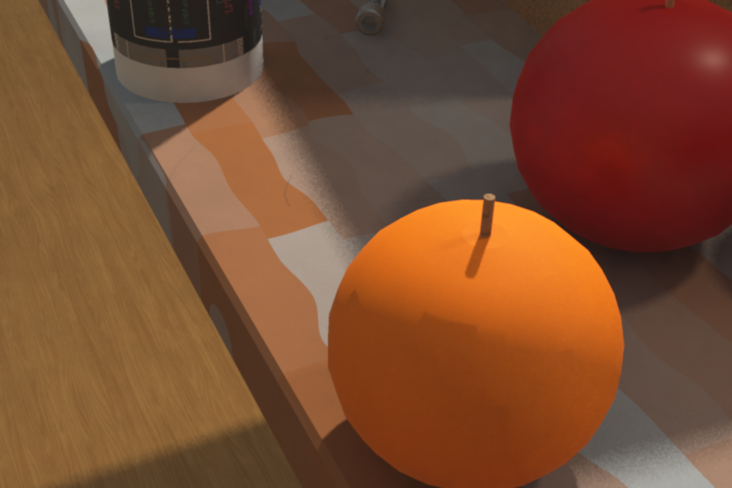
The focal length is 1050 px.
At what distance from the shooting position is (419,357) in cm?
22.0

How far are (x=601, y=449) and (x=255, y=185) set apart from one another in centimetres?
15.4

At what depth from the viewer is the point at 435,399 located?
219 millimetres

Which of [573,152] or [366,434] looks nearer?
[366,434]

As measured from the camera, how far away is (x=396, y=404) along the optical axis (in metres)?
0.224

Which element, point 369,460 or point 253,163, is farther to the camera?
point 253,163

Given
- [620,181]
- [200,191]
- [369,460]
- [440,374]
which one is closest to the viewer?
[440,374]

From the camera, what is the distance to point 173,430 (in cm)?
139.5

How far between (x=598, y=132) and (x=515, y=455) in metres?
0.106

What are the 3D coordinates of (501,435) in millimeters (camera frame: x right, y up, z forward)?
(29, -40, 221)

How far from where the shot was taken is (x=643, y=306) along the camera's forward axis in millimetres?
314

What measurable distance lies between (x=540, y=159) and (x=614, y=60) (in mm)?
36

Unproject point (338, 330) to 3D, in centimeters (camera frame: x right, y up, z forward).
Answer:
(-0.6, -2.0, 23.8)

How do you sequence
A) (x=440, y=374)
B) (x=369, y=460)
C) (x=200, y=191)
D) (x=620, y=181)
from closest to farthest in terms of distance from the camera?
(x=440, y=374)
(x=369, y=460)
(x=620, y=181)
(x=200, y=191)

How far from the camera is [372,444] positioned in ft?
0.786

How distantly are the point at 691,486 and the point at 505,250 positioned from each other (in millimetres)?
83

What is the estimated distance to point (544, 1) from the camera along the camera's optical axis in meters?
0.452

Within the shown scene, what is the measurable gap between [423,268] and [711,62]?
11.7 cm

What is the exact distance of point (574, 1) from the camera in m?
0.427

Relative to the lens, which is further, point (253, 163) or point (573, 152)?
point (253, 163)

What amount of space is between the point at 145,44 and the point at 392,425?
22.0cm

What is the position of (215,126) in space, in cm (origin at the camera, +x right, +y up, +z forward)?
(-5.6, 4.4, 39.2)

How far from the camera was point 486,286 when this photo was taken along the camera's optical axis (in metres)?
0.221
